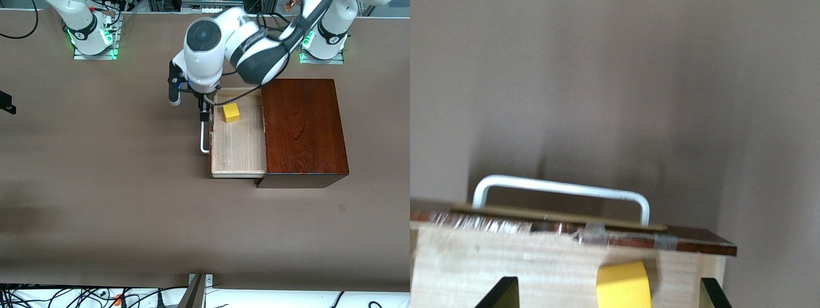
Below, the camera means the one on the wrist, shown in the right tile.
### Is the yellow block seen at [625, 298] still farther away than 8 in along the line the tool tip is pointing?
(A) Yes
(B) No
(B)

